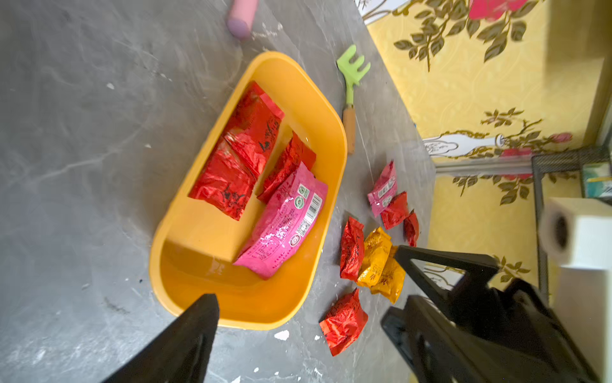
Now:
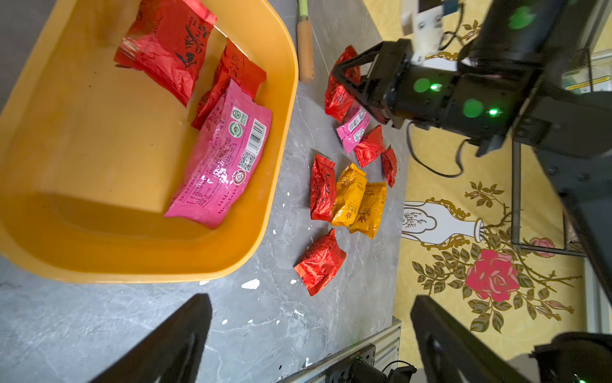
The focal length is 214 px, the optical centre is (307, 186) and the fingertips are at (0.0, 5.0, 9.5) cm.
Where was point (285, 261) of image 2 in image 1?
[312, 316]
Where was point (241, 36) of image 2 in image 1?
[302, 127]
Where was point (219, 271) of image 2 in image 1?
[268, 323]
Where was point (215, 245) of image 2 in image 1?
[265, 295]
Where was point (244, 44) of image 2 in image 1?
[304, 132]
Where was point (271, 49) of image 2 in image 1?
[325, 134]
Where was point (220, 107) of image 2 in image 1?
[289, 182]
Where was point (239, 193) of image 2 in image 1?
[292, 253]
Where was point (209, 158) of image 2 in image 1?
[275, 224]
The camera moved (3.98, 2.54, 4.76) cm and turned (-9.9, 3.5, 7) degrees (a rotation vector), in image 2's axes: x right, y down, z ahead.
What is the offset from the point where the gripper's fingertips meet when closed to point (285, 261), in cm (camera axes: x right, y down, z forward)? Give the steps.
Match in image 1: (312, 316)
Lens distortion: small
Without the rotation = (312, 316) rotated by (9.9, -3.5, -7) degrees = (311, 269)
Shift in x = 311 - 285 = 26 px
Pixels from centre = 311 - 307 = 4 px
Depth = (focal length * move right - pixels from centre * move ahead) / shift = (214 * 3.98 - 4 * 4.76) / 26 = (851.72 - 19.04) / 26 = 832.68 / 26 = 32.0 cm
Right of the camera ~ -3.3 cm
Down from the camera ~ 10.6 cm
Offset = (right, down, depth) - fingertips = (-3.3, 10.6, 32.0) - (0.0, 5.0, 9.5) = (-3.3, 5.6, 22.5) cm
Between the fingers? no
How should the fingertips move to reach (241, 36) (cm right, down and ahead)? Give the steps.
Match in image 1: (302, 127)
Lens distortion: small, but non-square pixels can throw off triangulation
Estimated depth ~ 24.3 cm
Right of the camera ~ -7.5 cm
Down from the camera ~ -15.9 cm
Offset = (right, down, depth) - fingertips = (-7.5, -15.9, 24.3) - (0.0, 5.0, 9.5) = (-7.5, -20.9, 14.8) cm
Between the fingers? no
